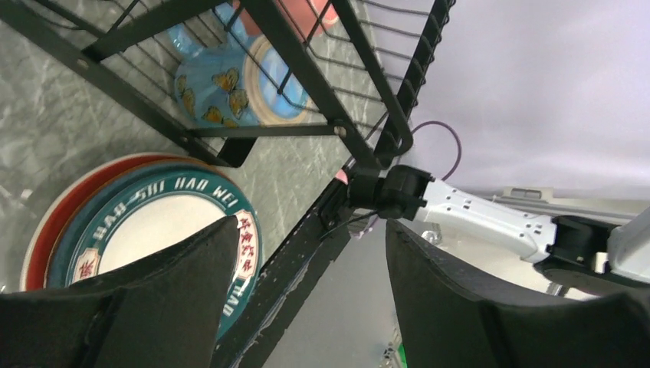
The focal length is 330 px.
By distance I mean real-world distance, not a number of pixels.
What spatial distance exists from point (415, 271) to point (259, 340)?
447 mm

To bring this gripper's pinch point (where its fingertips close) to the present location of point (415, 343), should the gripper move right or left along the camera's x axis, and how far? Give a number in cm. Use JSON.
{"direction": "right", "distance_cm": 3.4}

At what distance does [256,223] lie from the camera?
1.331 feet

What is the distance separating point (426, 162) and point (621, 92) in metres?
0.402

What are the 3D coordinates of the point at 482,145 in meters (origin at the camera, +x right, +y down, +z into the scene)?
(0.366, -0.094, 0.760)

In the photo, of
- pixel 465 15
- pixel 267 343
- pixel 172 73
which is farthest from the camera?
pixel 465 15

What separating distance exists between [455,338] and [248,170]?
39.8cm

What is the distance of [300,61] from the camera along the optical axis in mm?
162

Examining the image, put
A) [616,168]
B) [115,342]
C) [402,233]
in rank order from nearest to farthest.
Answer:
[115,342]
[402,233]
[616,168]

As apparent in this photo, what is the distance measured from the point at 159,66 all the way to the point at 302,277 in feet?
1.212

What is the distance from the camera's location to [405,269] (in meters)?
0.113

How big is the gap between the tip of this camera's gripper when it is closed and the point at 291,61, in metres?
0.081

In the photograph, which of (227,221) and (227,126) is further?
(227,126)

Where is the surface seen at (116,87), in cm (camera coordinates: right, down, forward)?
(-17.2, -8.2, 27.3)

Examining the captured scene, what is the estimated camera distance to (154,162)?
1.020 ft

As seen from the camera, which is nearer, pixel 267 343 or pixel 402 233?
pixel 402 233

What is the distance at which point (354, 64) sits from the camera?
2.005 feet

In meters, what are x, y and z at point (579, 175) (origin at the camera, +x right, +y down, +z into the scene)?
(0.553, -0.024, 0.709)

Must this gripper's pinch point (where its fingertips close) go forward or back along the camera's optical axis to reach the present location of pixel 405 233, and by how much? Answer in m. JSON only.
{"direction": "back", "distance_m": 0.031}

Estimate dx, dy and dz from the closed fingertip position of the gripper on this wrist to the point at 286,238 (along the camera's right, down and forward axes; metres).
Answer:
(-0.053, 0.065, 0.371)

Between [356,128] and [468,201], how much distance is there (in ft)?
1.264

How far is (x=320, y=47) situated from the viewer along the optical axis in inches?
21.12

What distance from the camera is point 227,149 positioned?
358mm

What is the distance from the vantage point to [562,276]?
0.473 m

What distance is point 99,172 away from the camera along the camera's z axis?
28.1cm

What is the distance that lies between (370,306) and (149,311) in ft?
2.390

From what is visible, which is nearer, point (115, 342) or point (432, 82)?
point (115, 342)
